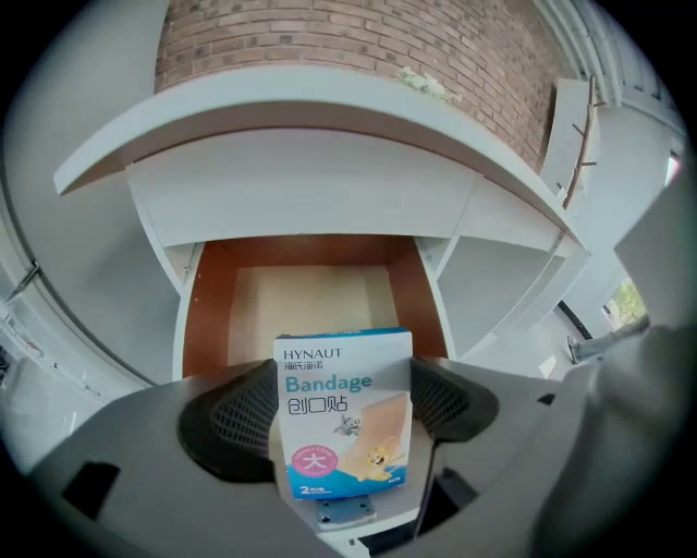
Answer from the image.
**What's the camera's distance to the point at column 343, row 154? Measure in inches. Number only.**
3.6

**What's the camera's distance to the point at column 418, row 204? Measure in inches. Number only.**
5.1

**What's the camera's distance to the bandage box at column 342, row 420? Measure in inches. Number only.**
3.0

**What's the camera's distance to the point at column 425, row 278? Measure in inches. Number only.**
7.7

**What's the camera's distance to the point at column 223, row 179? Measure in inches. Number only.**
3.4

